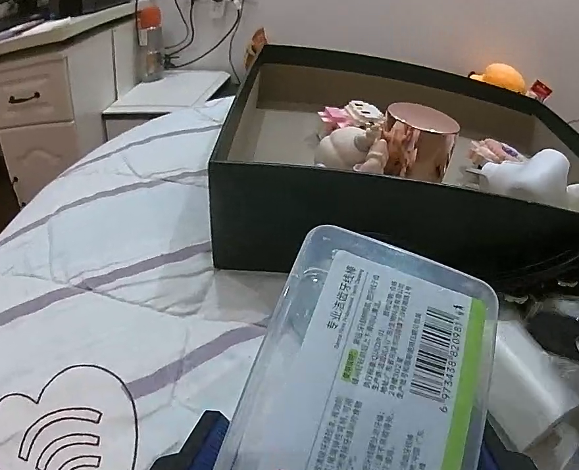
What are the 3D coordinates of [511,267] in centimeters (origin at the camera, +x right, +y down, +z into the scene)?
(11.2, 1.3, 18.4)

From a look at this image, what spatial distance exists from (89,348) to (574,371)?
202 mm

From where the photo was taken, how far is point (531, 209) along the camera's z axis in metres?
0.16

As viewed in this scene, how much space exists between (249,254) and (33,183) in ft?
3.87

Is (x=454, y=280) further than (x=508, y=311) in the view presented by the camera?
No

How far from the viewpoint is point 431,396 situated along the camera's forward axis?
0.279ft

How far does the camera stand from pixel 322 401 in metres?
0.08

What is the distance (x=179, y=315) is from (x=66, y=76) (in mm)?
987

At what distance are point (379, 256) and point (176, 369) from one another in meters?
0.09

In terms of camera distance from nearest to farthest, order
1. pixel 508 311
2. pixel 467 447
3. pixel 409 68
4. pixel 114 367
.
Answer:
pixel 467 447 → pixel 114 367 → pixel 508 311 → pixel 409 68

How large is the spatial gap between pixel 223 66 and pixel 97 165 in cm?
123.6

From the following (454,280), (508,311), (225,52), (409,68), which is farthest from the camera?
(225,52)

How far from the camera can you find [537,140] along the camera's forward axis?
34.8 centimetres

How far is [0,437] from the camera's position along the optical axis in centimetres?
10.8

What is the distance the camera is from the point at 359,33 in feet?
4.09

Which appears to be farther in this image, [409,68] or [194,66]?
[194,66]

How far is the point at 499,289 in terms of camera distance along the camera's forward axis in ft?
0.58

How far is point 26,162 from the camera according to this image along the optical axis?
1.01m

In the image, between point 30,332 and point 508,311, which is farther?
point 508,311

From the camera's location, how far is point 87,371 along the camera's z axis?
136mm

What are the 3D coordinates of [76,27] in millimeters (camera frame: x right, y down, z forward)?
(-547, -550, 833)

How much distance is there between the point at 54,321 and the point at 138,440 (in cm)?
6.9

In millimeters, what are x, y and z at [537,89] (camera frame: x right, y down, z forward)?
(869, -579, 1217)
